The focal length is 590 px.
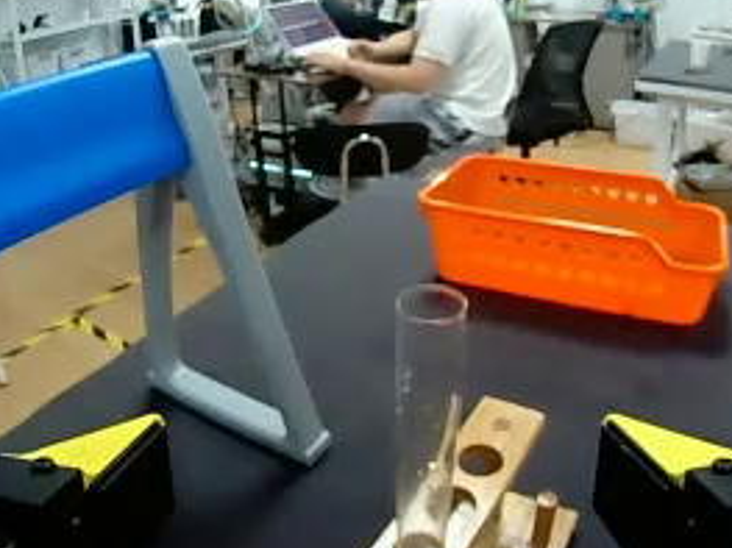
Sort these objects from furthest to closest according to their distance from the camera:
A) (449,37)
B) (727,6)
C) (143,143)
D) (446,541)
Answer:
(727,6) → (449,37) → (143,143) → (446,541)

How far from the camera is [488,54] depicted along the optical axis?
1.823 metres

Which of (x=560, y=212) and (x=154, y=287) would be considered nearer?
(x=154, y=287)

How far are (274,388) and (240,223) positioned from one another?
10.7 centimetres

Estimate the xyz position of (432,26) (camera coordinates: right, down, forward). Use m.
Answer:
(0.213, -0.785, 1.756)

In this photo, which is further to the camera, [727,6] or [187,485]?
[727,6]

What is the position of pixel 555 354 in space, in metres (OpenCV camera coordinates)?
(0.155, 0.069, 0.467)

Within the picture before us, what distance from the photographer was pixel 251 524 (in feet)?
1.121

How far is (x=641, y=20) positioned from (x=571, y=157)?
3.732ft

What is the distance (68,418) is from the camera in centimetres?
42.5

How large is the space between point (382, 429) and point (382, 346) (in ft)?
0.325

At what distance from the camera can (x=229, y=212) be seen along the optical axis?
328 millimetres

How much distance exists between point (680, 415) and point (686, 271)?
0.421 feet

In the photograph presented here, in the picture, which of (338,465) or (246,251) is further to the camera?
(338,465)

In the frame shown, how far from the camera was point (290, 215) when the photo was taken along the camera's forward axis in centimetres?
251.2

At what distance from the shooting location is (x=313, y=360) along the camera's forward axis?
487 mm

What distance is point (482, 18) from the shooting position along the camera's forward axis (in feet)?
5.771

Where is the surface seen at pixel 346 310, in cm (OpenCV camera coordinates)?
(-1.8, 3.4, 55.0)

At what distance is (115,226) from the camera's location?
108.50 inches

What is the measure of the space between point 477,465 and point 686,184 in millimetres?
2120

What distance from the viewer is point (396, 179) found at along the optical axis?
85.5 cm

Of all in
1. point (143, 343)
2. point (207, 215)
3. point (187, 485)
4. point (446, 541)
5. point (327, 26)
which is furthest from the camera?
point (327, 26)

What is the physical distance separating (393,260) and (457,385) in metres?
0.458
